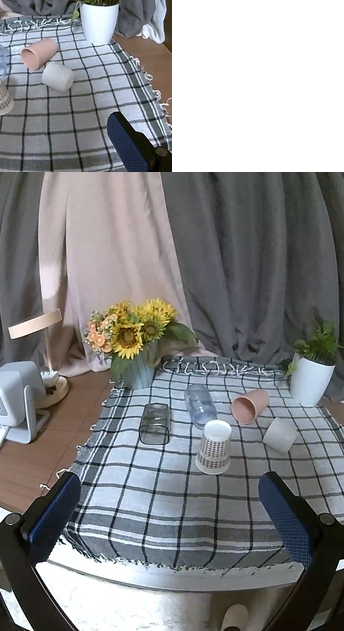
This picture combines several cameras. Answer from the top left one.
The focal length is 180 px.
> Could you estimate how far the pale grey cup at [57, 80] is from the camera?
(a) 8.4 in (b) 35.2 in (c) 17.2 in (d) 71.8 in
c
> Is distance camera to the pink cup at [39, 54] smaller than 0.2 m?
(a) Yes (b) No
b
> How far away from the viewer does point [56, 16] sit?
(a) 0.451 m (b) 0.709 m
b
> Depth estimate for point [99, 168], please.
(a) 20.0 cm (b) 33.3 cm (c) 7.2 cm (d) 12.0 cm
b
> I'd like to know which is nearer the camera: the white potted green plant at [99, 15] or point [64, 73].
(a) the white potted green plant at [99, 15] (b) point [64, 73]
b
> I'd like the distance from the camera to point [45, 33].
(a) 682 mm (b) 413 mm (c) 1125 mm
a
